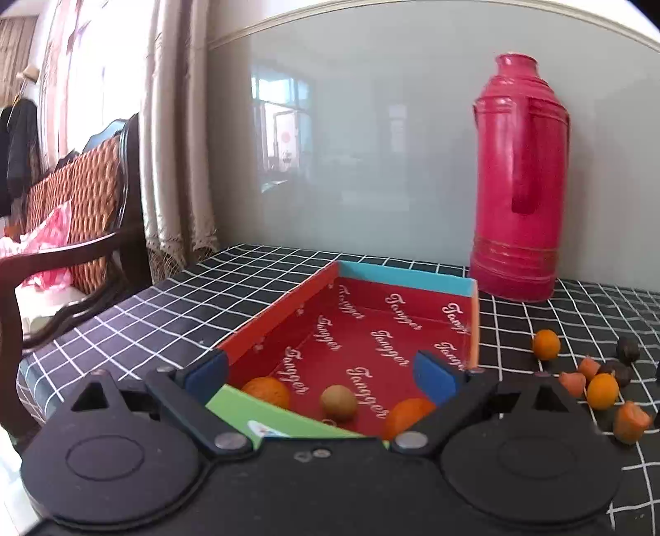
Range to the spot at (535, 287)? -> That's 35.6 cm.
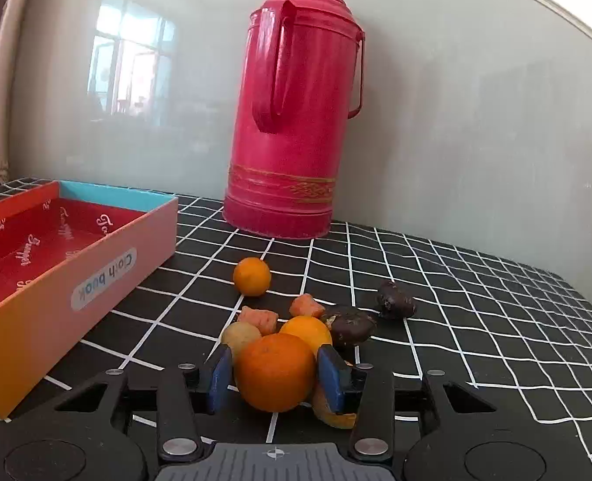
Range to the spot at (181, 353)? -> That's 18.0 cm.
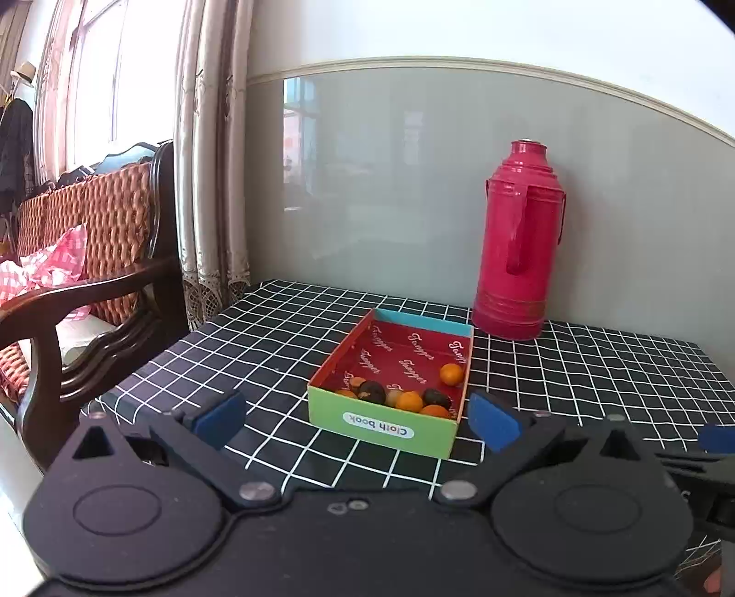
Range to the spot at (261, 141)? -> That's 76.8 cm.
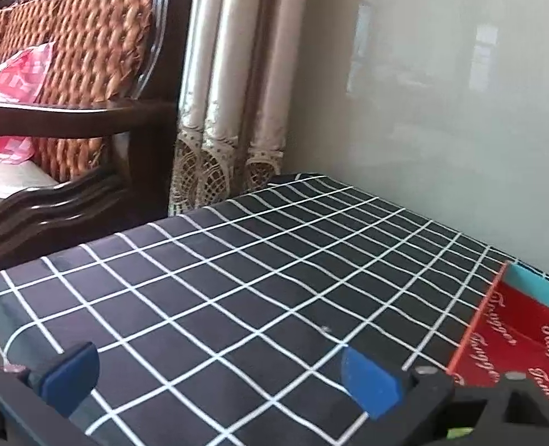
Range to the spot at (2, 302)? -> That's 24.2 cm.
